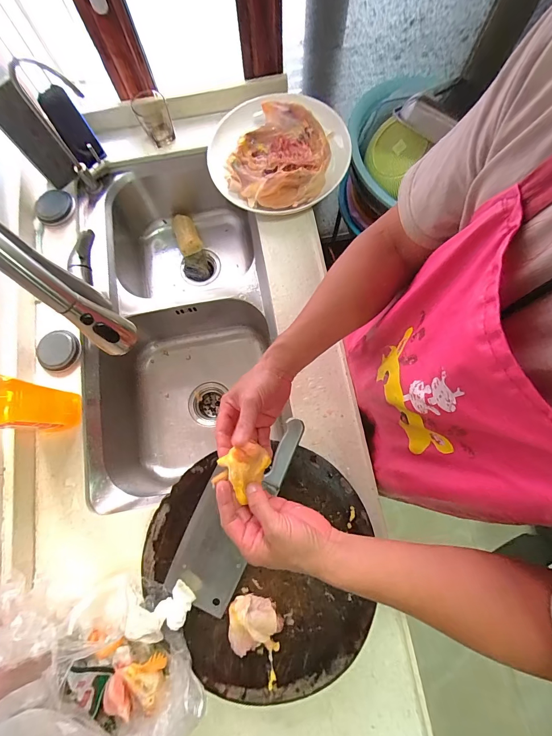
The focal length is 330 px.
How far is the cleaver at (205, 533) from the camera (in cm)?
52.7
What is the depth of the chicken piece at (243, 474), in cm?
38.7
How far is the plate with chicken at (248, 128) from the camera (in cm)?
68.5
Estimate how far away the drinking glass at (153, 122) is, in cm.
74.1
